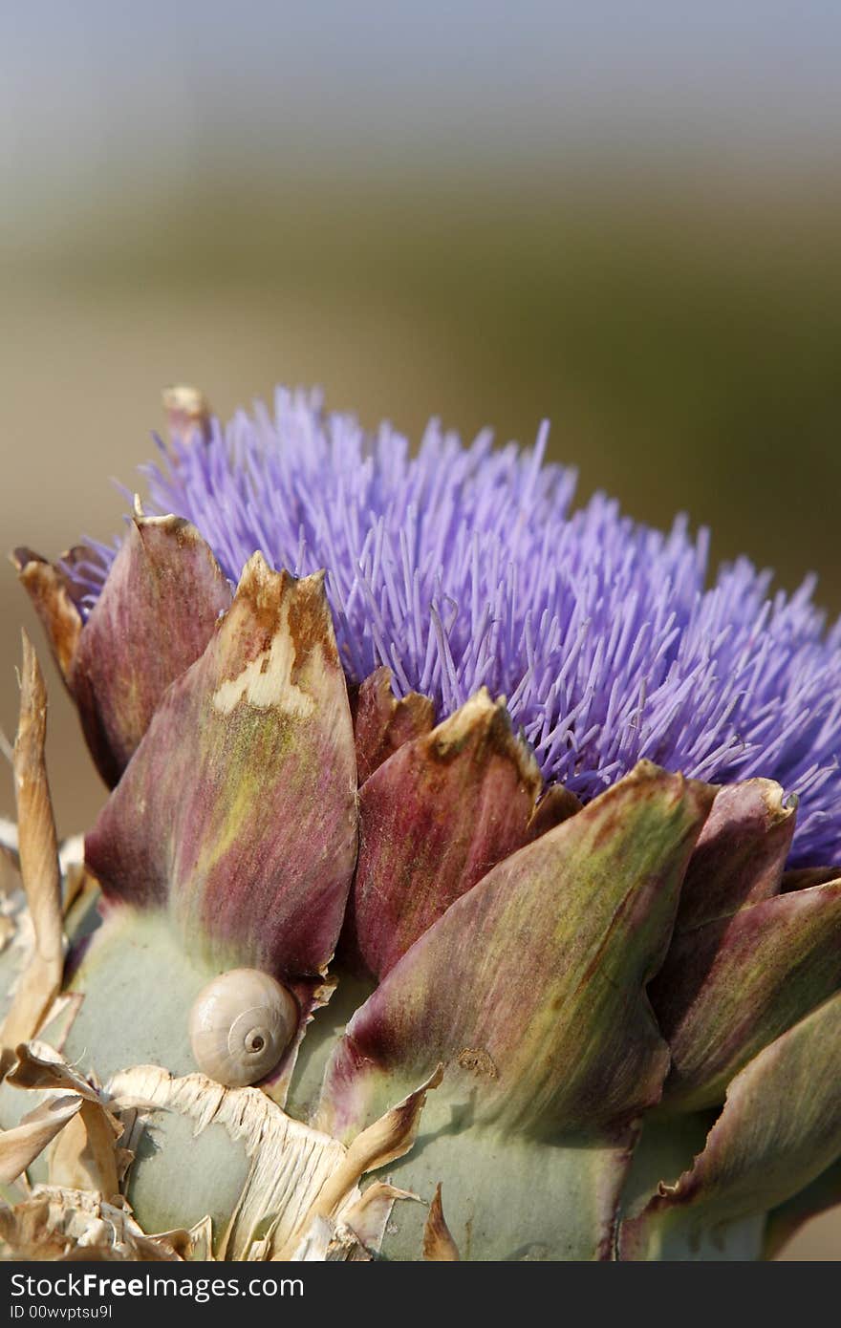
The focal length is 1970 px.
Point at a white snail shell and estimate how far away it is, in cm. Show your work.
Position in the image: (242, 1025)
Edges: (217, 1082), (266, 974)
Apparent span = sqrt((266 - 217)^2 + (1082 - 974)^2) = 119 px
Physical span ≈ 1.3 cm
Depth = focal length * physical span / apparent span = 1970 * 1.3 / 119 = 21.5 cm
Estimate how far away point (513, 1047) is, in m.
0.212
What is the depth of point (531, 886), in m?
0.208
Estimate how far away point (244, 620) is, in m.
0.217
